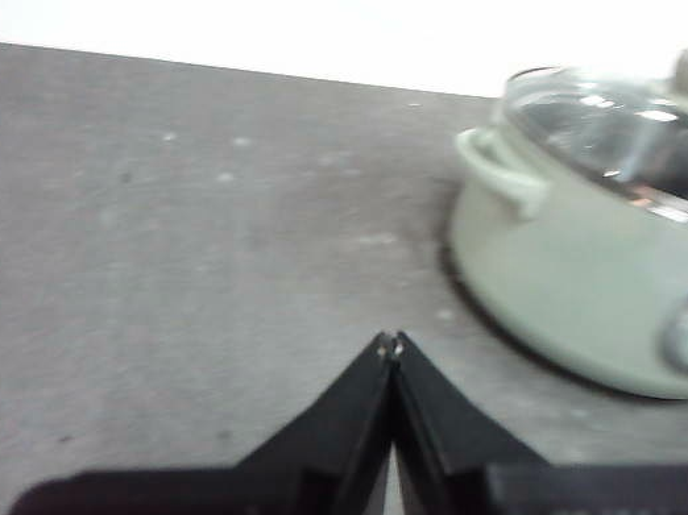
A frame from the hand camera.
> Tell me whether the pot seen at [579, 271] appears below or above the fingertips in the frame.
above
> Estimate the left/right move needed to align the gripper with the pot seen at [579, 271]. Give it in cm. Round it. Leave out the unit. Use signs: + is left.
-11
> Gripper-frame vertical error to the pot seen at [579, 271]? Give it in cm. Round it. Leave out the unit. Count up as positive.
-7
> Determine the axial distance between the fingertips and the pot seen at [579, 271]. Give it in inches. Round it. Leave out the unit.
8
